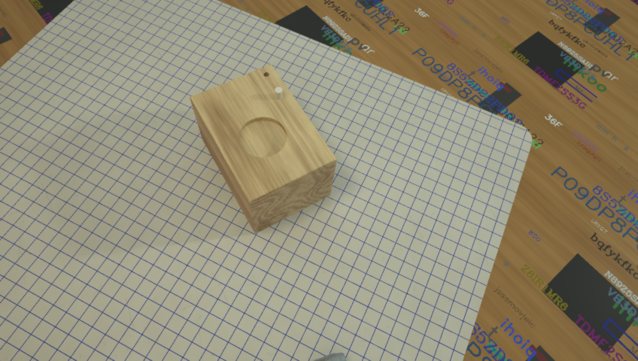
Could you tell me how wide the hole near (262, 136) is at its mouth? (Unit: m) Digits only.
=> 0.035
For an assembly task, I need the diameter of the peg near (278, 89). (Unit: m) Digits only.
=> 0.006
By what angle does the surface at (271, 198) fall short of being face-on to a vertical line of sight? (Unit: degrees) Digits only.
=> 90
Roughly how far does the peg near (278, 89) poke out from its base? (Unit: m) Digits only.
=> 0.008
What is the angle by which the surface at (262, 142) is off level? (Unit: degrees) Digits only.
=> 0
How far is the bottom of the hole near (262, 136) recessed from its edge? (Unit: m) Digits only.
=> 0.005
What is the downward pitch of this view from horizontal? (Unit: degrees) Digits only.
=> 62
